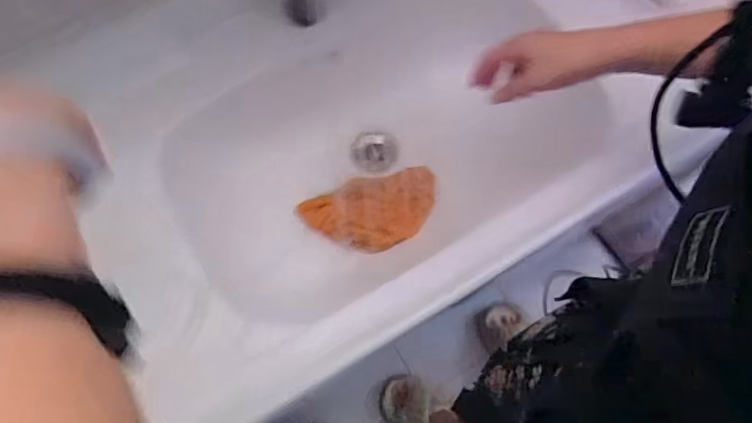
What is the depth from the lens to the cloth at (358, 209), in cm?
70.6
